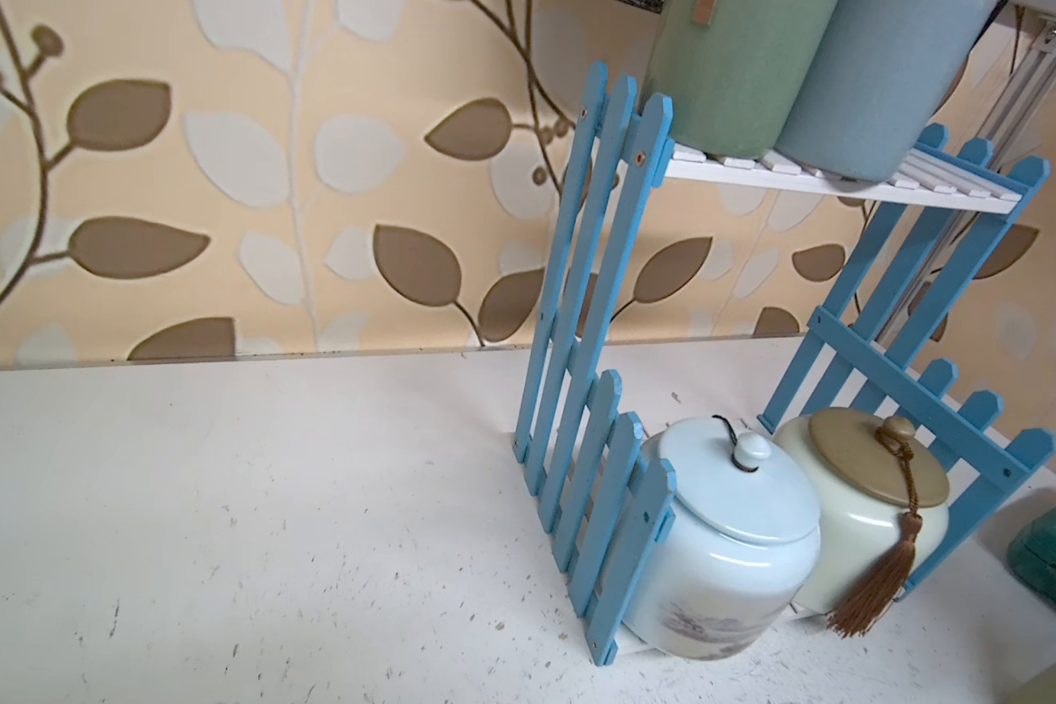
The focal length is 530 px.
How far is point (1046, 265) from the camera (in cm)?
69.5
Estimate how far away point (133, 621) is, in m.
0.329
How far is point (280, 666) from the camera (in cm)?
32.5
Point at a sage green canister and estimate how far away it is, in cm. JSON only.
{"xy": [745, 9], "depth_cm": 23.7}
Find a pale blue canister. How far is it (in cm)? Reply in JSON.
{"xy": [915, 6], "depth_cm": 25.0}
